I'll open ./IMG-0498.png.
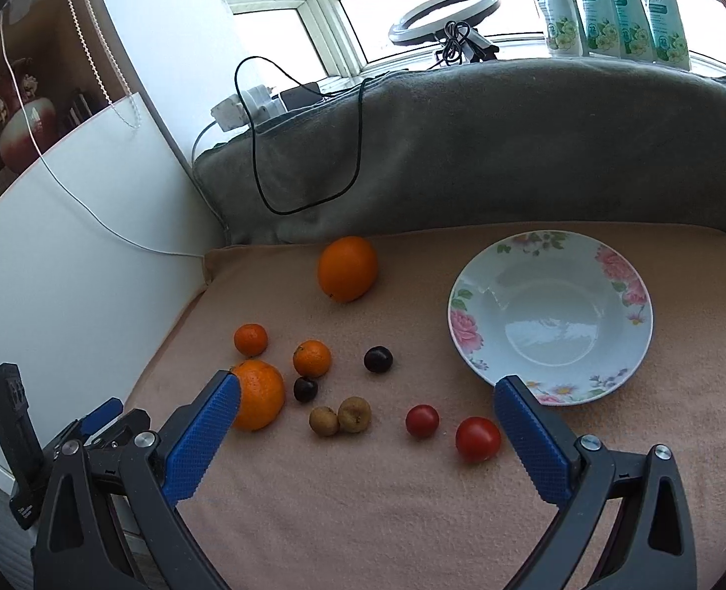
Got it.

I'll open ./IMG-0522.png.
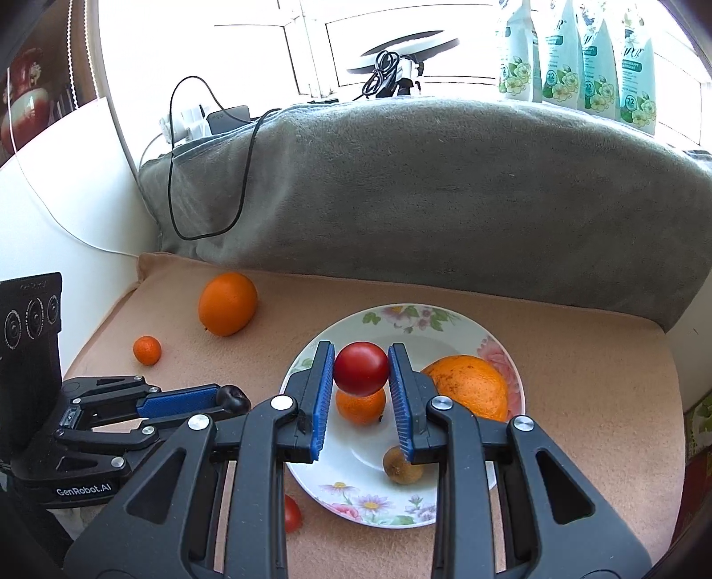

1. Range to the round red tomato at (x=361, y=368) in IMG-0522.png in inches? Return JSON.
{"value_in": 4.3}
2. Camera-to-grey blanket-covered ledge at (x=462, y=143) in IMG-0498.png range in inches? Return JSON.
{"value_in": 10.0}
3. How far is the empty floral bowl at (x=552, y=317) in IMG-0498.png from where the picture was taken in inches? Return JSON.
{"value_in": 8.9}
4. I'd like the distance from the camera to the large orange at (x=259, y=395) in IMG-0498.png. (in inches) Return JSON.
{"value_in": 9.7}
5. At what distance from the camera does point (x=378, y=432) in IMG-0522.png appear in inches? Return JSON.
{"value_in": 7.2}
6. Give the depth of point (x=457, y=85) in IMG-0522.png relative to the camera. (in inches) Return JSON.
{"value_in": 26.5}
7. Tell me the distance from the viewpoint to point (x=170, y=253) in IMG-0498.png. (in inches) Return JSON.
{"value_in": 17.5}
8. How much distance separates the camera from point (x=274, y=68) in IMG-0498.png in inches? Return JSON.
{"value_in": 26.3}
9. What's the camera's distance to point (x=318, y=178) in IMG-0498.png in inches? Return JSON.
{"value_in": 13.9}
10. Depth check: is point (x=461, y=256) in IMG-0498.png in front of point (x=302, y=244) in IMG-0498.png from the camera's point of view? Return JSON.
{"value": true}
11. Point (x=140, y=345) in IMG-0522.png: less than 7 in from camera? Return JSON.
{"value": false}
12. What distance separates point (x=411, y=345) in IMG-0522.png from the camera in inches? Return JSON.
{"value_in": 8.9}
